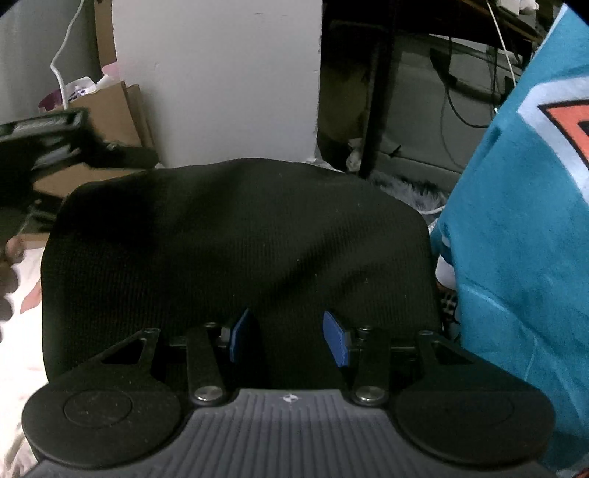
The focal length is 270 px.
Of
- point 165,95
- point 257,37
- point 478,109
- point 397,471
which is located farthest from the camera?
point 478,109

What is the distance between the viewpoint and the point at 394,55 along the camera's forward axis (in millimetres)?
349

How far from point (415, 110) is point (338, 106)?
0.160 meters

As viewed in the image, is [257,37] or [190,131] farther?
[190,131]

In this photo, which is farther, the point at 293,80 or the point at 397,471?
the point at 293,80

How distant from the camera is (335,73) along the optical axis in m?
0.441

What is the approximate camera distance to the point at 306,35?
0.207 meters

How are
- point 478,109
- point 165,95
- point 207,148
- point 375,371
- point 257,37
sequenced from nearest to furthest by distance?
point 375,371 < point 257,37 < point 165,95 < point 207,148 < point 478,109

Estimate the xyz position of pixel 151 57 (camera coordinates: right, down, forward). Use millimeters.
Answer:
(-147, -200, 203)

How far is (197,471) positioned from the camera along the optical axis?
0.033m

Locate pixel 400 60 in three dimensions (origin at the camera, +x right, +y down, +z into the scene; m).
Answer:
(0.181, -0.316, 0.349)

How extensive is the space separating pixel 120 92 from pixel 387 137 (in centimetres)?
41.1

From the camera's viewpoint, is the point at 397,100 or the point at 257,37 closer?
the point at 257,37

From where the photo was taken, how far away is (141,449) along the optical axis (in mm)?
35

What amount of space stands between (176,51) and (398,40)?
360mm

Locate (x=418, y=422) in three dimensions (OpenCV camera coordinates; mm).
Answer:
(26, 36, 44)

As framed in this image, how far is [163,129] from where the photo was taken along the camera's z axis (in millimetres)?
265

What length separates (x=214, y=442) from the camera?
4.1cm

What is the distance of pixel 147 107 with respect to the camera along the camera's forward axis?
0.806 feet

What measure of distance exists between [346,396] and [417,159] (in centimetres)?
46.8

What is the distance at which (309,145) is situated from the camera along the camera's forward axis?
29.7cm

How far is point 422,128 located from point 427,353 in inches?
17.38
